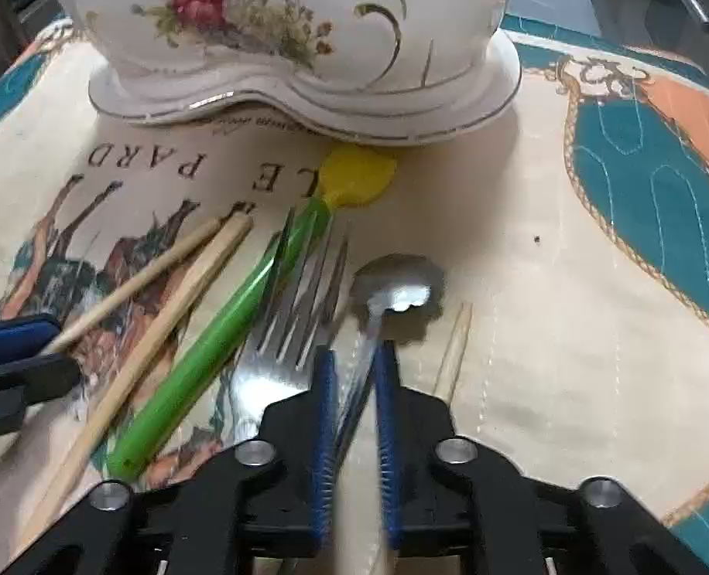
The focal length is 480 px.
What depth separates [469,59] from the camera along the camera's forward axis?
136mm

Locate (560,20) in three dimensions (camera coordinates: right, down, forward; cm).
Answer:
(57.7, -72.9, 108.1)

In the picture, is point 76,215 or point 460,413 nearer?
point 460,413

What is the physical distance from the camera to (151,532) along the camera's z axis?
0.068 metres

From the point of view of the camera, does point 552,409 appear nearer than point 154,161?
Yes

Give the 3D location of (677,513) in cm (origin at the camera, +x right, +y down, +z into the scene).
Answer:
(8.8, 6.5, 9.8)

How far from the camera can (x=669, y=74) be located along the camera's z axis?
0.602 ft

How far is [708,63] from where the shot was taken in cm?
47.3

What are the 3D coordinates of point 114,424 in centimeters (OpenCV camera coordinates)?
(-7.0, 4.2, 12.4)

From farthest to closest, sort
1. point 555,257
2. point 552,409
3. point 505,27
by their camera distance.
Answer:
point 505,27 > point 555,257 > point 552,409

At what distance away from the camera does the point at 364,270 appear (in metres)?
0.146

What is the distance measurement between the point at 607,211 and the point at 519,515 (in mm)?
122

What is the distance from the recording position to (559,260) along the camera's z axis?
5.58 inches

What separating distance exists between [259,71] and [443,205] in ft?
0.263

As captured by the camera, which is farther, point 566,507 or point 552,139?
point 552,139

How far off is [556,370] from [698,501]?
61 millimetres

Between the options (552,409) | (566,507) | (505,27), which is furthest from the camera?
(505,27)

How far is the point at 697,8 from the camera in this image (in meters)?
0.427

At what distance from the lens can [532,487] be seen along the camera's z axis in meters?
0.072

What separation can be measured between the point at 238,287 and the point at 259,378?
0.031 metres

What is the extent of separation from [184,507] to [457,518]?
4.4 cm

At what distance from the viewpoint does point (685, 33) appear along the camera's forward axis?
0.539 m
